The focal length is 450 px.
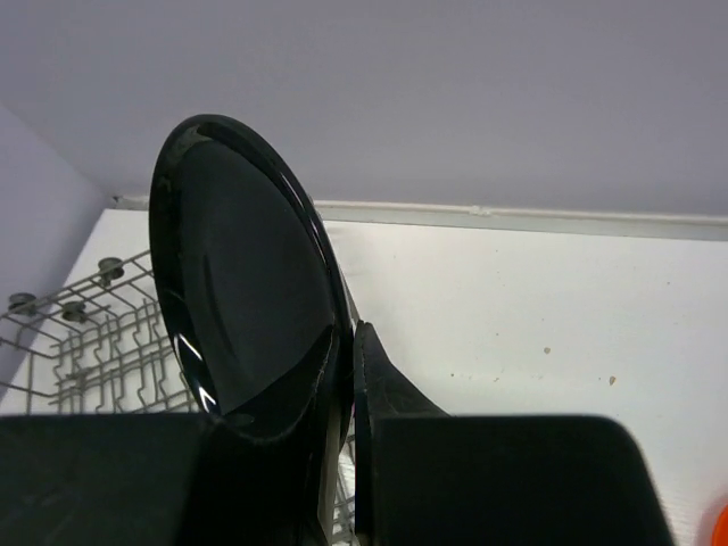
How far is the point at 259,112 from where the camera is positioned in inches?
19.57

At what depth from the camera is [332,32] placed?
393mm

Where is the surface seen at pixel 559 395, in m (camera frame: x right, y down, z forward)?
(0.198, 0.122, 0.460)

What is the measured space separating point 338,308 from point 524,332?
409 mm

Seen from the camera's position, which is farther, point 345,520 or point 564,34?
point 564,34

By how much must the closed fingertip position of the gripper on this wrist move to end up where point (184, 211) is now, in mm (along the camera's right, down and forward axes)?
(-73, -47, 43)

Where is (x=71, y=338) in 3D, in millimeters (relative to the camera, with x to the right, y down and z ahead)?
(-418, 88, 630)

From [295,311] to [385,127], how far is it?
0.369 metres

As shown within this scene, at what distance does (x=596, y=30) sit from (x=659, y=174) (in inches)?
7.85

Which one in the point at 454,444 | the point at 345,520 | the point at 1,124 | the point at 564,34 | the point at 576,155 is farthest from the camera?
the point at 1,124

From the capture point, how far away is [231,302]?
19.0 cm

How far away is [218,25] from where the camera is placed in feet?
1.331

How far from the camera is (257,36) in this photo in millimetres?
410

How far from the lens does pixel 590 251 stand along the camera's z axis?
20.72 inches

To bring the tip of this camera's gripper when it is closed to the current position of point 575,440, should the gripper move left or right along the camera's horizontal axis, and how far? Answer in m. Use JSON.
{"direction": "right", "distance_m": 0.021}

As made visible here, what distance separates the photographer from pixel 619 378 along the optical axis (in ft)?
1.491

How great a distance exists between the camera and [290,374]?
3.92 inches

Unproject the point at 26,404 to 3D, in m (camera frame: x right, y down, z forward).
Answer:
(-0.458, 0.172, 0.599)

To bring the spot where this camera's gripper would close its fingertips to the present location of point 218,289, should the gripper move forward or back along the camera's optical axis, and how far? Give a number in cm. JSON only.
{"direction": "forward", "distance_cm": 4.4}

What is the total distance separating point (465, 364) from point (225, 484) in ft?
1.584

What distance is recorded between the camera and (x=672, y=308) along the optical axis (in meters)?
0.475

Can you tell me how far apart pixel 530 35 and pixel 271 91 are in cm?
25.5

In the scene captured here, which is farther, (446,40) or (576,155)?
(576,155)

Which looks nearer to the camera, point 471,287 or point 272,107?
point 272,107

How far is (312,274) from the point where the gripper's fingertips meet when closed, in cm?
2.3

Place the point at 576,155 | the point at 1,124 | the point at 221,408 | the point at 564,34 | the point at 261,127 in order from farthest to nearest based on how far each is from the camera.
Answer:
the point at 1,124
the point at 261,127
the point at 576,155
the point at 564,34
the point at 221,408

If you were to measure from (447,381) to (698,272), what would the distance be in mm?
300
